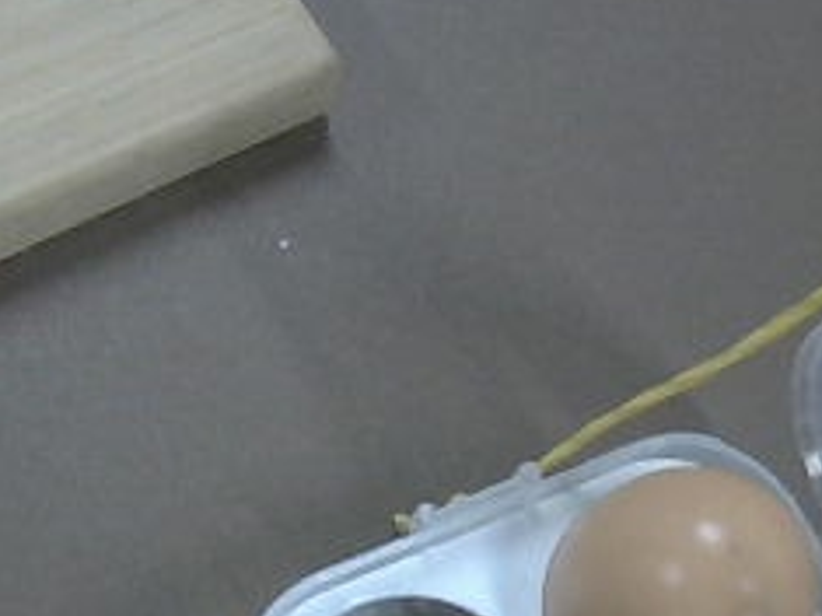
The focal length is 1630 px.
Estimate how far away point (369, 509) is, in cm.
28.7
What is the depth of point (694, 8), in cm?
34.5
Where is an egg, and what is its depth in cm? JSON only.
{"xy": [683, 586], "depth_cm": 24.0}
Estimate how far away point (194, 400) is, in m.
0.282
